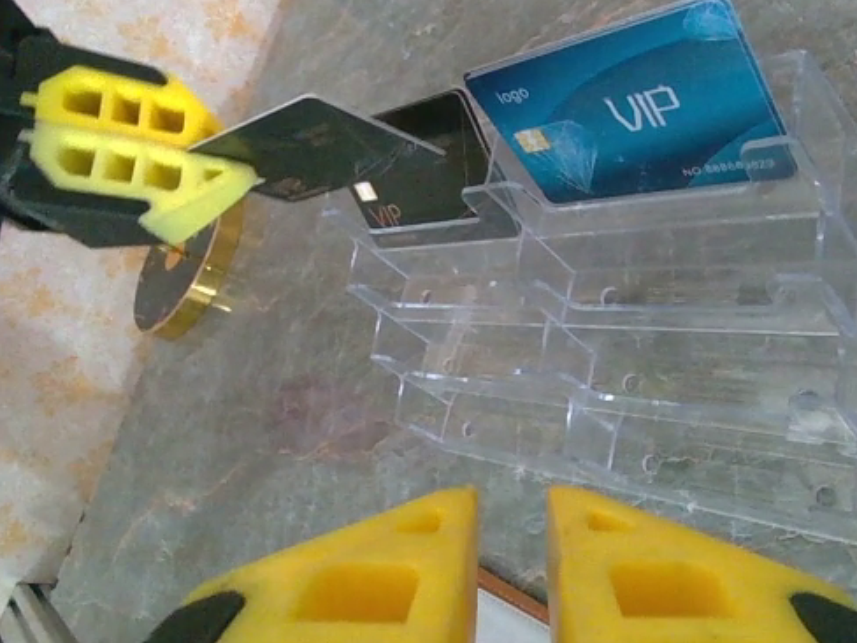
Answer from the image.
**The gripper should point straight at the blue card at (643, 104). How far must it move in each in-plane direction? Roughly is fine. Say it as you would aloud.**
Three centimetres right, three centimetres up

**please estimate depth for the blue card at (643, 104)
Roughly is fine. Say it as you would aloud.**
Eighteen centimetres

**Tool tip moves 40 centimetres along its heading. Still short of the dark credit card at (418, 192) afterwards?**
No

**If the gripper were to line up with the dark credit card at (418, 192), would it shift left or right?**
Left

